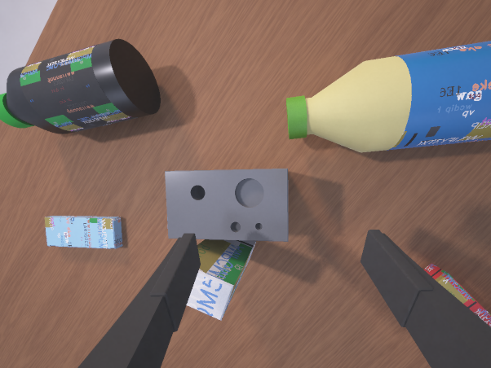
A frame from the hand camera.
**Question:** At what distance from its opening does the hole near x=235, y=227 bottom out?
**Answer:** 0.004 m.

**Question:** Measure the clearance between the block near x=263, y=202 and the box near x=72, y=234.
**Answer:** 0.095 m.

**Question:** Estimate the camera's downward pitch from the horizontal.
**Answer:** 78°.

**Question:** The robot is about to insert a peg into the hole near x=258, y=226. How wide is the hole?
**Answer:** 0.005 m.

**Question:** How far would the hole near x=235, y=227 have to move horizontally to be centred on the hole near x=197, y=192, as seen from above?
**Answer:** 0.034 m.

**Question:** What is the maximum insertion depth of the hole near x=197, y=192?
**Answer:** 0.011 m.

